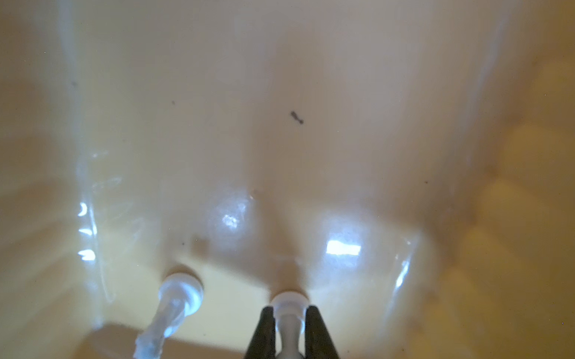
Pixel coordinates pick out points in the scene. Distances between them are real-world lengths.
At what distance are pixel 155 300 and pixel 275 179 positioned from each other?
8.0 centimetres

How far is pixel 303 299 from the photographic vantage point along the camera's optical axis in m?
0.107

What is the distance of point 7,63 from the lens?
2.85 inches

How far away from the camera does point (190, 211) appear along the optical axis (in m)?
0.099

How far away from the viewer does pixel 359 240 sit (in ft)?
0.324

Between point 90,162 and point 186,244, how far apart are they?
4.6 cm

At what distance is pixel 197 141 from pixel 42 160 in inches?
2.06

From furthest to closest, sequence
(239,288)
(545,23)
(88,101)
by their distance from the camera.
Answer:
(239,288)
(88,101)
(545,23)

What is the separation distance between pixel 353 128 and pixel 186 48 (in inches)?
2.31

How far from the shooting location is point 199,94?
84 mm

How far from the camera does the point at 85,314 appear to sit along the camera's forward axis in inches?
4.59

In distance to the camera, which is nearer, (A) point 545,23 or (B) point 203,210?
(A) point 545,23

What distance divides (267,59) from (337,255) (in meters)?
0.073

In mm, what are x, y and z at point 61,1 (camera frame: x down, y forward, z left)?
(-51, 77, 69)

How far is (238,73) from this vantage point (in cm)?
8.1

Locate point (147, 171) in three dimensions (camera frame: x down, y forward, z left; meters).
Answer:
(-0.003, 0.094, 0.052)

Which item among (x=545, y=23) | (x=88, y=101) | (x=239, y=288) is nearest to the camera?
(x=545, y=23)

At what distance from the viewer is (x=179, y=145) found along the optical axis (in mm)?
90

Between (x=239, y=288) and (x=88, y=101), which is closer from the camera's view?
(x=88, y=101)

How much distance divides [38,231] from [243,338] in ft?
0.306

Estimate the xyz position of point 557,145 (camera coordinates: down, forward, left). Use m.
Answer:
(-0.008, 0.063, -0.069)

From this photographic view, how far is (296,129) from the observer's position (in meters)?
0.086
